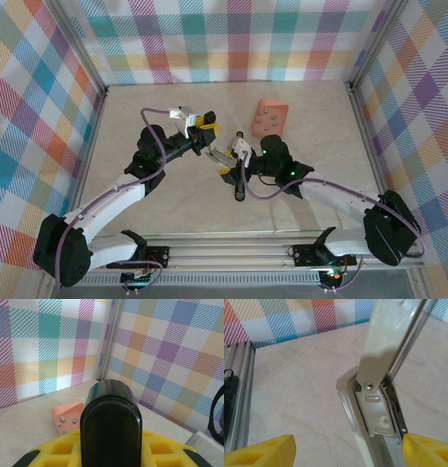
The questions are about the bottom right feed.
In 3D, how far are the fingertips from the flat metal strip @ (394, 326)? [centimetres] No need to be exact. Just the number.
7
